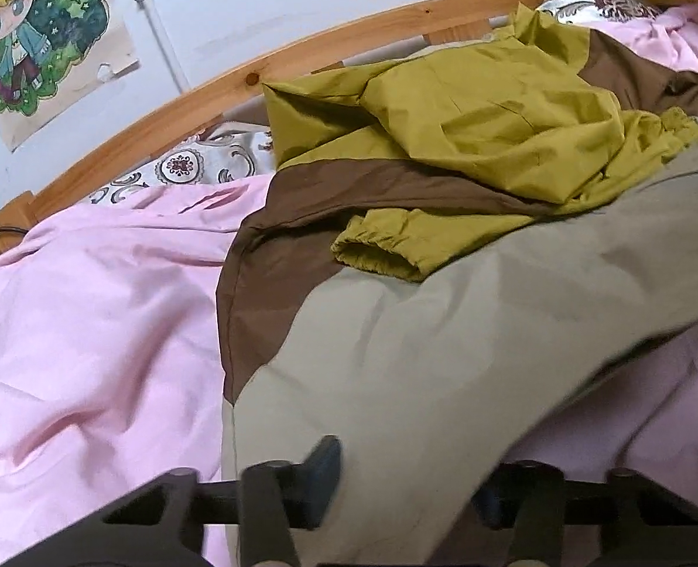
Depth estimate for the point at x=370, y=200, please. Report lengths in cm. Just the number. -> 37
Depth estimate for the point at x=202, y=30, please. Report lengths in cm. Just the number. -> 57
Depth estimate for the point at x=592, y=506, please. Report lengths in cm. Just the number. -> 7
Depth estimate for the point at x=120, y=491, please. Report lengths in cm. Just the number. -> 19
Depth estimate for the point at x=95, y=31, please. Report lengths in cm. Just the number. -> 51
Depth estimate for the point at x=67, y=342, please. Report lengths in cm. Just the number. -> 24
